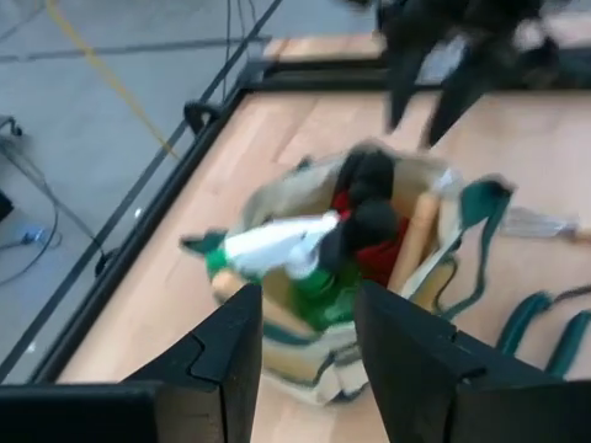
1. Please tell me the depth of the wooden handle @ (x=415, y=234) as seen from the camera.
28.8 centimeters
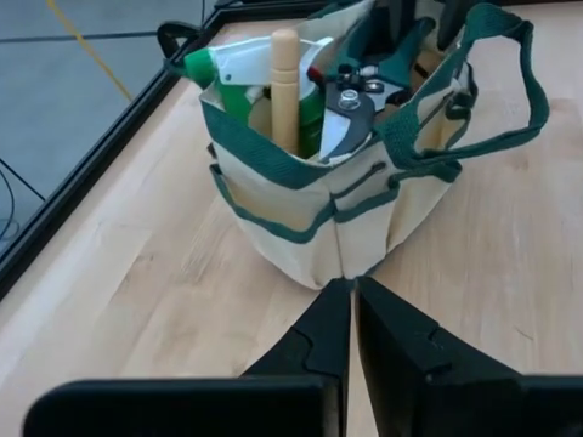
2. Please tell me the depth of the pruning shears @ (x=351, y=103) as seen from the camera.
23.8 centimeters
